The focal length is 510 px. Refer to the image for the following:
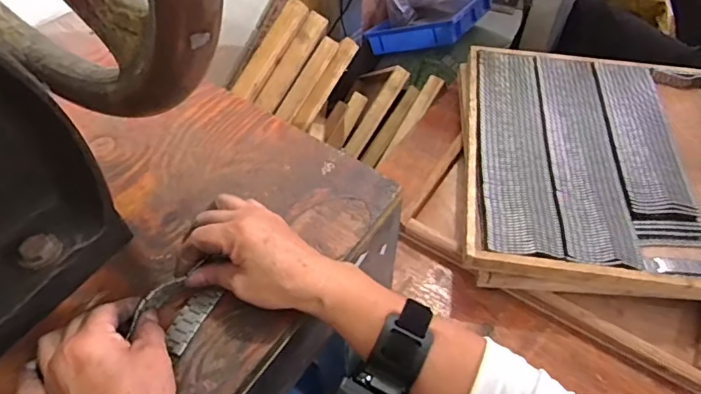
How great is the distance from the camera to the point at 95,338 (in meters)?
0.325

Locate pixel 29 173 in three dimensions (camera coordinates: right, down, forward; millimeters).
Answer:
(-241, -18, 394)

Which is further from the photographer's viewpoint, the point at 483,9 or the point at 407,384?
the point at 483,9

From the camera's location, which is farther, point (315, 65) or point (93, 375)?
point (315, 65)

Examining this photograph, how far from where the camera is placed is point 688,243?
61.6 cm

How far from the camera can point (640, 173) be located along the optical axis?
65.7 centimetres

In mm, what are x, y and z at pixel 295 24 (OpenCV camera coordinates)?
(-74, -239, 691)

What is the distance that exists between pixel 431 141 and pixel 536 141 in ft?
0.584

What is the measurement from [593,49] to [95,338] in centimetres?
94.1

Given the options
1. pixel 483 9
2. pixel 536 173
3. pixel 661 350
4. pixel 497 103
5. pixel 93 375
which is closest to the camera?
pixel 93 375

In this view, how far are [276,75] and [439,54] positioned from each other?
0.695 m

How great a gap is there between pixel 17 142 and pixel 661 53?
96.2 cm

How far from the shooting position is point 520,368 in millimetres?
362

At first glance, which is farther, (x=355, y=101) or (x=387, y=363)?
(x=355, y=101)

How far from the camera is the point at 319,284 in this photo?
36.7 cm

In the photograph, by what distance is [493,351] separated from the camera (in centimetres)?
36.3

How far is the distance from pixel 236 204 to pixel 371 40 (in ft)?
3.107

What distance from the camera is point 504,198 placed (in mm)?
635

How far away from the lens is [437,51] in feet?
4.257

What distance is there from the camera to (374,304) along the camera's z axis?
36.7 cm

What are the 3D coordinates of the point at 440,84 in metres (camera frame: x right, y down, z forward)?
(0.156, -0.195, 0.858)

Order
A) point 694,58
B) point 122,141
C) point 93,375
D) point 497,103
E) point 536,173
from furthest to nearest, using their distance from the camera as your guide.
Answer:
point 694,58, point 497,103, point 536,173, point 122,141, point 93,375

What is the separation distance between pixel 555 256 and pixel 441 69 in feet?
2.614
